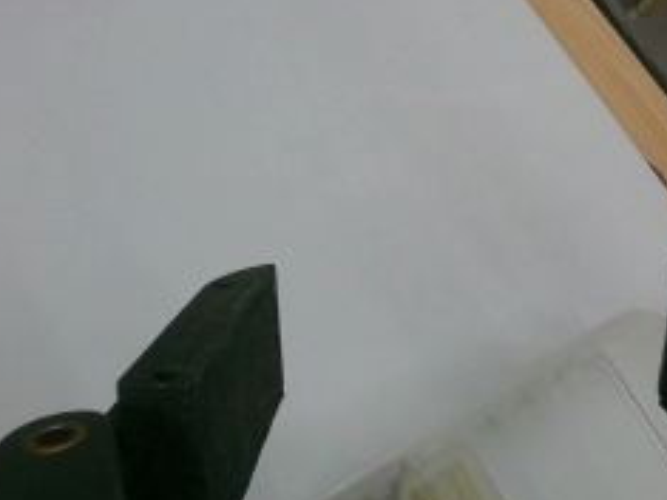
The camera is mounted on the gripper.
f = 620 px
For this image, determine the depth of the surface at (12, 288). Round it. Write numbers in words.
twelve inches
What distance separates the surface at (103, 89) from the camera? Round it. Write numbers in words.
fourteen inches
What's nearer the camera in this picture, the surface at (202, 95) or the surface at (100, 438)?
the surface at (100, 438)
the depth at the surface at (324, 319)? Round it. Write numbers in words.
twelve inches
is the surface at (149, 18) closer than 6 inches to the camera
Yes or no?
no
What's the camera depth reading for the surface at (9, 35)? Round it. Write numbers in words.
fourteen inches
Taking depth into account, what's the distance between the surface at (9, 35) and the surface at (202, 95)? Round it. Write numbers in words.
four inches
